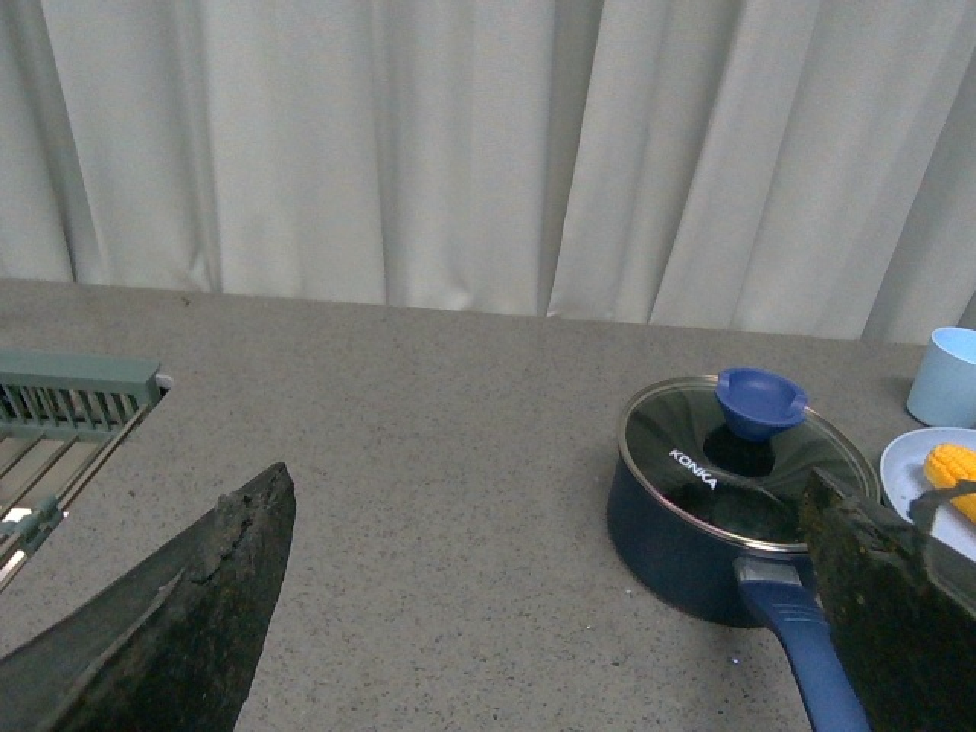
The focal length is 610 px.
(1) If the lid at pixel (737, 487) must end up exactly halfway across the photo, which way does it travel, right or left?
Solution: left
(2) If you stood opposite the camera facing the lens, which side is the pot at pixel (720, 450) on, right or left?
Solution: left
